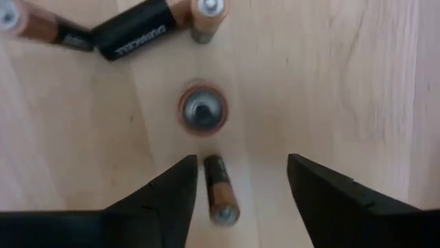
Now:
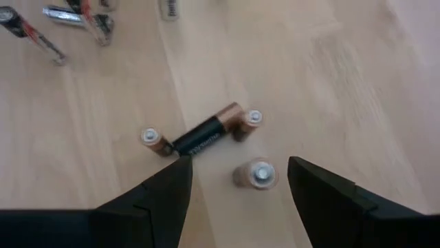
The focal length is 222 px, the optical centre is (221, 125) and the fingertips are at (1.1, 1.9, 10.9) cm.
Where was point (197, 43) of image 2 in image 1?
out of view
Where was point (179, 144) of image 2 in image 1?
[99, 36]
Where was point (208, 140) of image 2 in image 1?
[147, 36]
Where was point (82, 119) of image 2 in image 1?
out of view
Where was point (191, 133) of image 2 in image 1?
[118, 21]
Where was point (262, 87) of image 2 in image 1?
out of view
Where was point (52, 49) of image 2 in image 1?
out of view
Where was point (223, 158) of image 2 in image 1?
[173, 66]
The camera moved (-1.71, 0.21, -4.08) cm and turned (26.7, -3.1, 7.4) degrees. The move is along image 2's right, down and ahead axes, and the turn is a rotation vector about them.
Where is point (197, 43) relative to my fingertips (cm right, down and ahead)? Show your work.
In image 1: out of view, so can't triangulate
Depth ≈ 15.6 cm
Right of the camera = (x - centre x) · depth / focal length = (197 - 221) · 15.6 / 222 = -1.7 cm
Down from the camera = (y - centre y) · depth / focal length = (43 - 125) · 15.6 / 222 = -5.8 cm
From the fingertips = (right, down, depth) - fingertips = (-1.7, -5.8, 15.6) - (1.1, 1.9, 10.9) = (-2.8, -7.7, 4.7) cm
Would the fingertips close on that exact spot? no
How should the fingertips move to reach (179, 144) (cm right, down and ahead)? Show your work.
In image 1: (99, 36)
Lens distortion: small
Without the rotation = (99, 36) rotated by (-26.7, 3.1, -7.4) degrees = (117, 159)
Parallax in x = 117 - 179 = -62 px
Pixels from centre = 117 - 221 = -104 px
Depth = (focal length · move right - pixels from centre · move ahead) / parallax = (222 · (-1.71) - (-104) · (-4.08)) / (-62) = (-379.62 - 424.32) / (-62) = -803.94 / (-62) = 13.0 cm
Right of the camera = (x - centre x) · depth / focal length = (179 - 221) · 13.0 / 222 = -2.5 cm
Down from the camera = (y - centre y) · depth / focal length = (144 - 125) · 13.0 / 222 = 1.1 cm
From the fingertips = (right, down, depth) - fingertips = (-2.5, 1.1, 13.0) - (1.1, 1.9, 10.9) = (-3.6, -0.8, 2.1) cm
Would the fingertips close on that exact spot? no
